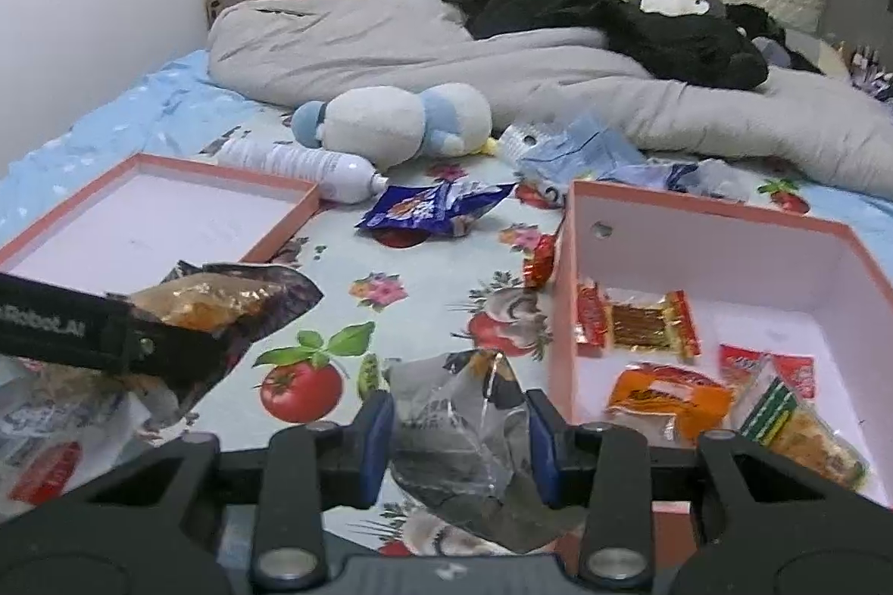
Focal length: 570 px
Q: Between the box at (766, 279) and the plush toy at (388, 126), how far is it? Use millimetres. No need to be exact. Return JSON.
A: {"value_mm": 471}
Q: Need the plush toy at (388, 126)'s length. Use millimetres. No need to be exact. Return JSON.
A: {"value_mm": 264}
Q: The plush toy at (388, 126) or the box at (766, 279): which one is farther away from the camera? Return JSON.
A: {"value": "plush toy"}
